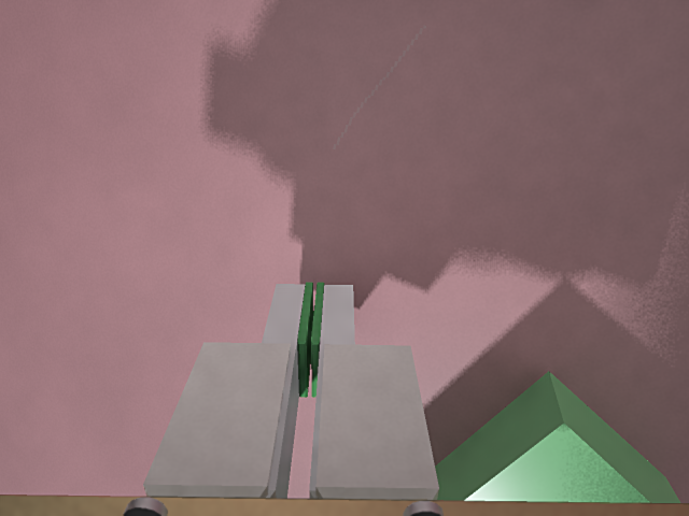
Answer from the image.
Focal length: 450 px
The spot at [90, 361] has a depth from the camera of six inches.
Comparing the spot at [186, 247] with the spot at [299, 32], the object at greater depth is the spot at [186, 247].
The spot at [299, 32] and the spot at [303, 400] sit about four inches from each other.
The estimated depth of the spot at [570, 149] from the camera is four inches.
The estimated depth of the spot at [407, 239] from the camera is five inches.
